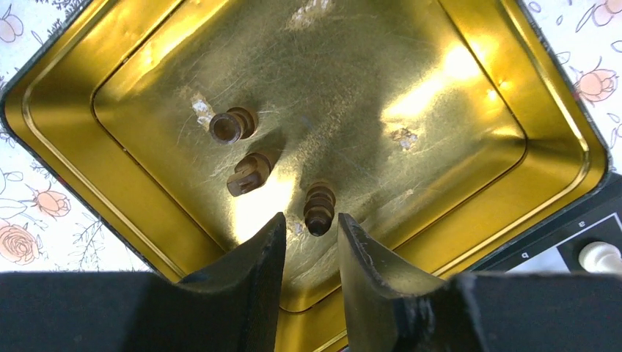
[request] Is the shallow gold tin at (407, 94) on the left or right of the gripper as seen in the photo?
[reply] right
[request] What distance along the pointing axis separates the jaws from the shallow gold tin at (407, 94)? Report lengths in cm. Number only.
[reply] 5.3
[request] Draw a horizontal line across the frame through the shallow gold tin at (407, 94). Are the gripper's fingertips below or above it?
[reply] below
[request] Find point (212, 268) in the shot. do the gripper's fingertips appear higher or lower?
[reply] higher
